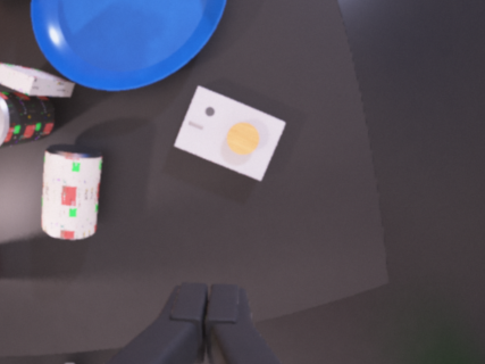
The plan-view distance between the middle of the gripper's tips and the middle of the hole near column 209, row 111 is 5.7 cm.
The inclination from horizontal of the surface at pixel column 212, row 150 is 0°.
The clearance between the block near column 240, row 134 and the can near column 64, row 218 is 9.4 cm.
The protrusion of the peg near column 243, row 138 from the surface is 0.9 cm.
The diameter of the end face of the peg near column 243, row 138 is 3.9 cm.
